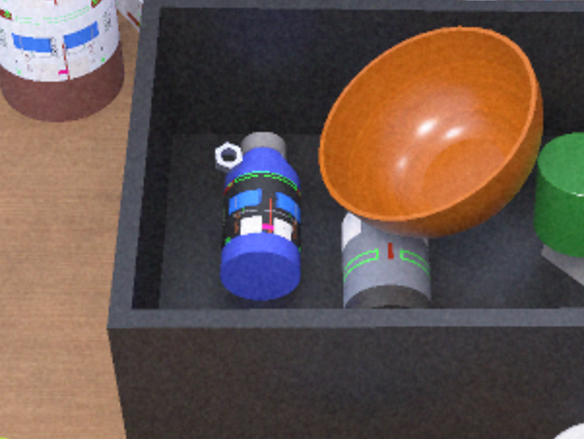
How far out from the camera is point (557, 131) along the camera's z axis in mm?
987

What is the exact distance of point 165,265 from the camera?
0.919m

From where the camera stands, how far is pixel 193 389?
0.789 m

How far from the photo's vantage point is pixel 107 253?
92.9 centimetres

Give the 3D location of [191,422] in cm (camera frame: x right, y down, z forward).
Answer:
(-5.7, 11.6, 81.5)

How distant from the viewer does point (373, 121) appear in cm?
89.5

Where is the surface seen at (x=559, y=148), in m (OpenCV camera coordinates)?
(0.164, -0.043, 0.857)

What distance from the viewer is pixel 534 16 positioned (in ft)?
2.968

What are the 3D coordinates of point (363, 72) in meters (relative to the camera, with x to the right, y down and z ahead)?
(0.045, -0.092, 0.882)

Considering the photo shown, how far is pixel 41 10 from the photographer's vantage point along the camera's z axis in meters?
0.924

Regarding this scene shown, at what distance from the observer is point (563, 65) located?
93.8cm

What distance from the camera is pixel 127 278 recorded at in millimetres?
764
